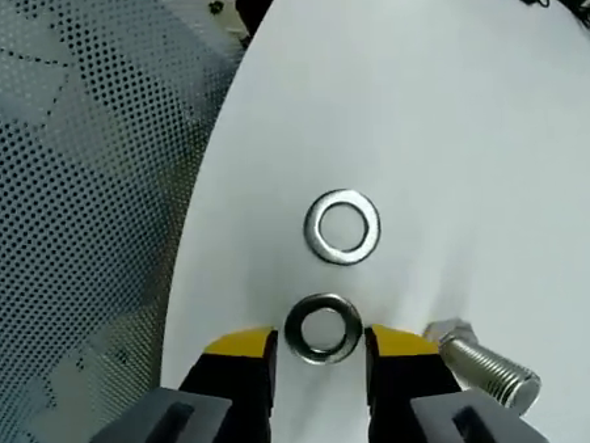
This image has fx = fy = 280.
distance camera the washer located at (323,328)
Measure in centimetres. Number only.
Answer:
13.1
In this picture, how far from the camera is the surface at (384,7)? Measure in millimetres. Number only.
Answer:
149
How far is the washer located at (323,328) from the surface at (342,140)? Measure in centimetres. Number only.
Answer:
9.7
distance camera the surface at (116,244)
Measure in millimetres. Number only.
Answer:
132
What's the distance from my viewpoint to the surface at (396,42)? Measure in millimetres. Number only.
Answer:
145
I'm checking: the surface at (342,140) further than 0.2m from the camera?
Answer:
nope
